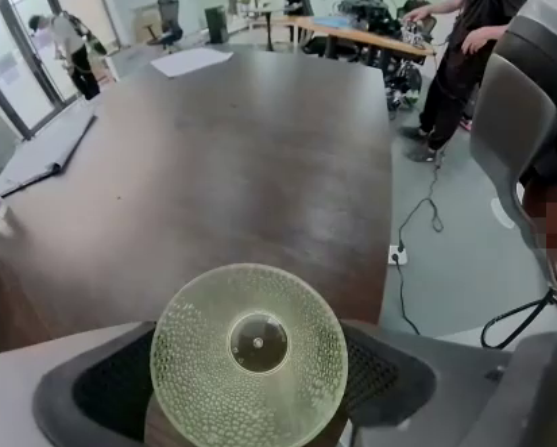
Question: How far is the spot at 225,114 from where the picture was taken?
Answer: 31.5cm.

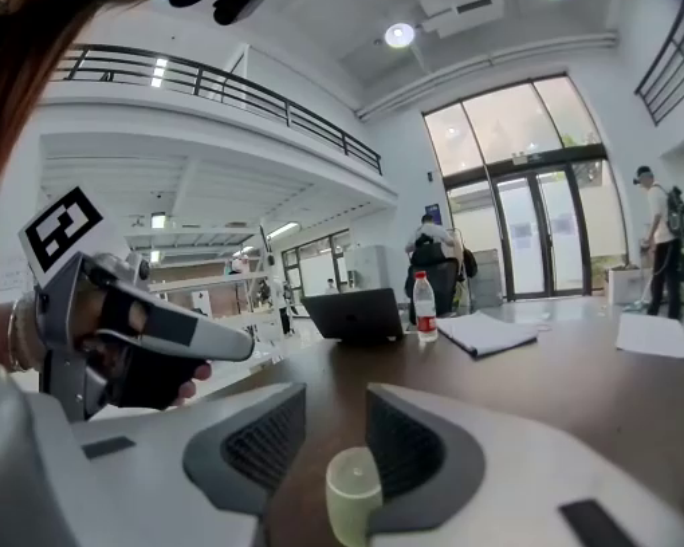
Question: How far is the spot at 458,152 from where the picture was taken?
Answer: 353.1cm.

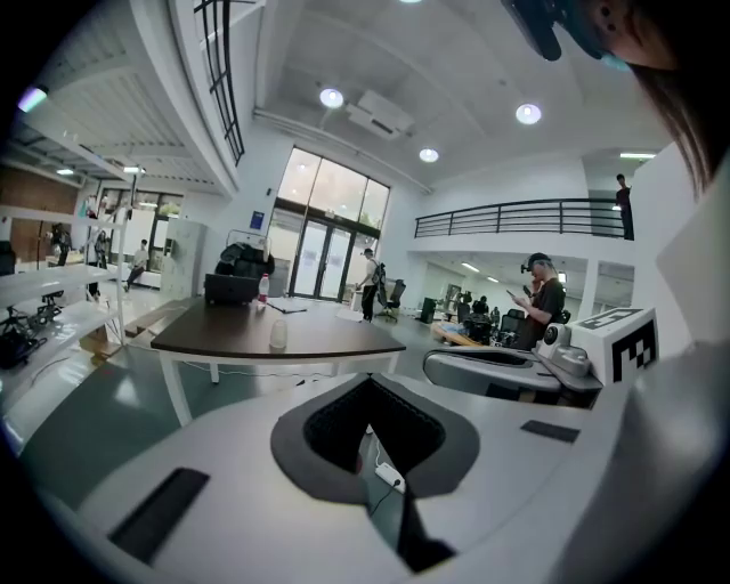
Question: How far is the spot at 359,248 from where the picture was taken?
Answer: 545.8cm.

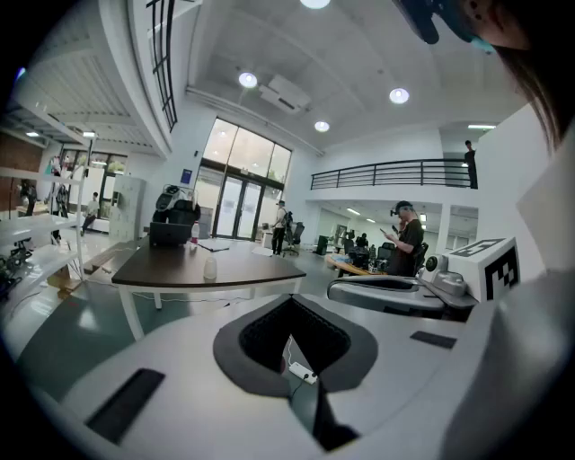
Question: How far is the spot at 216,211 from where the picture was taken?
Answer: 443.0cm.

